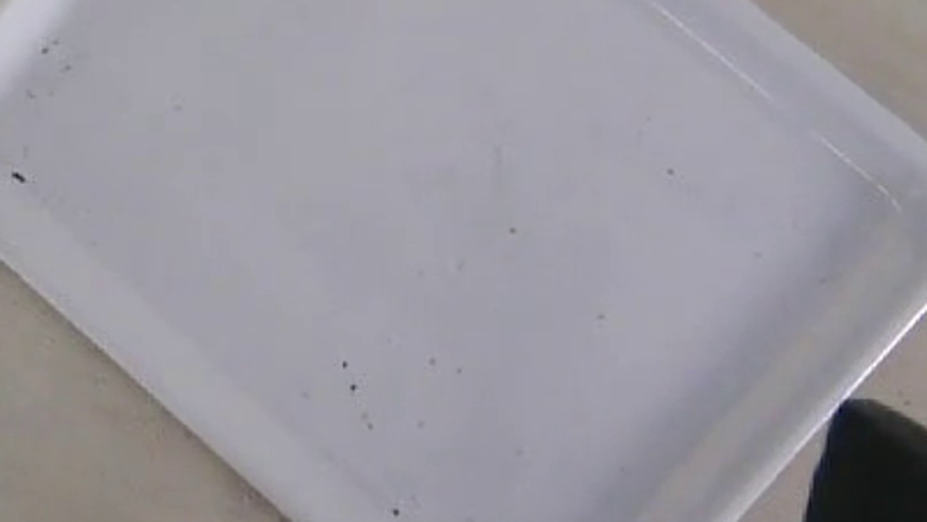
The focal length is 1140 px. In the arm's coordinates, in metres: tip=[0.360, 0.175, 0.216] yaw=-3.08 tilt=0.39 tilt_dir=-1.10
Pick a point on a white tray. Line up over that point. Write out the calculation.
White tray: at (485, 230)
Spot straight below the gripper: (450, 285)
Error right in the picture ≈ 0.009 m
Error up in the picture ≈ 0.016 m
Picture right, in the arm's axes = (cos(yaw), sin(yaw)) = (cos(-3.08), sin(-3.08)) = (-0.998, -0.062)
Picture up, in the arm's axes = (-sin(yaw), cos(yaw)) = (0.062, -0.998)
Move = error right × picture right + error up × picture up = 0.009 × (-0.998, -0.062) + 0.016 × (0.062, -0.998) = (-0.008, -0.017) m
Goal = tip + move = (0.360, 0.175) + (-0.008, -0.017) = (0.352, 0.158) m
Length of the move = √((-0.008)² + (-0.017)²) = 0.019 m
Lined up before moving (within 0.02 m)? 0.019 < 0.02, so yes
